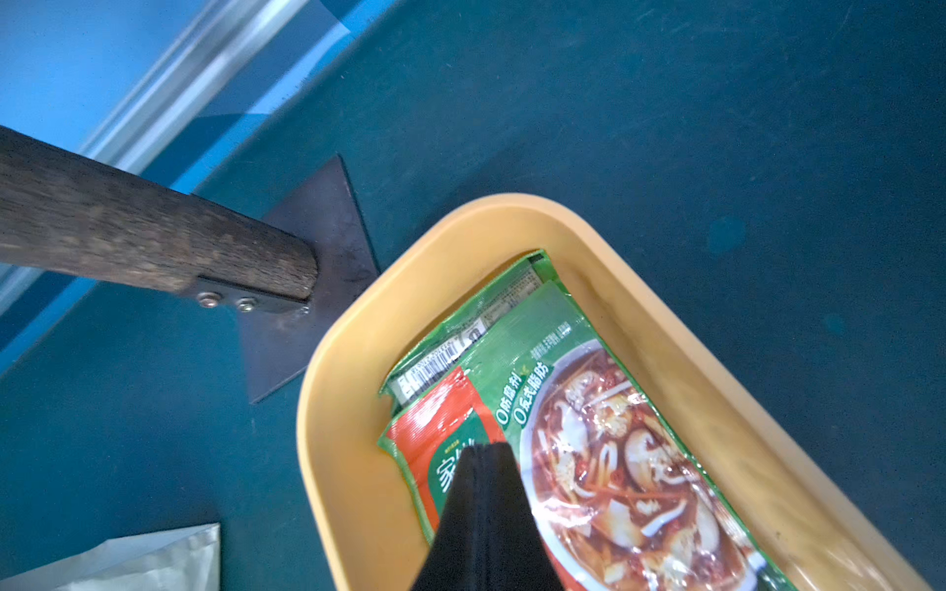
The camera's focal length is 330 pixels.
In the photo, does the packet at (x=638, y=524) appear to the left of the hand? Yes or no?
No
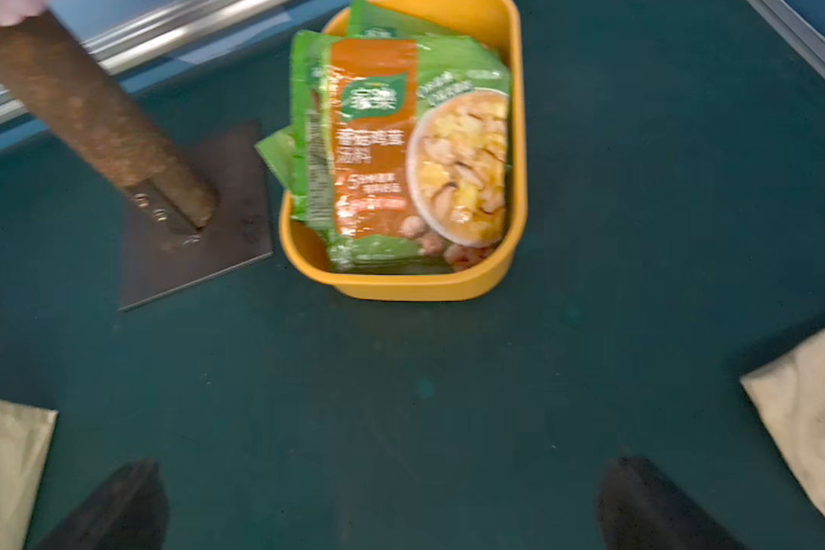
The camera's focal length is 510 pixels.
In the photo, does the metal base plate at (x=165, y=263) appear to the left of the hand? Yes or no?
Yes
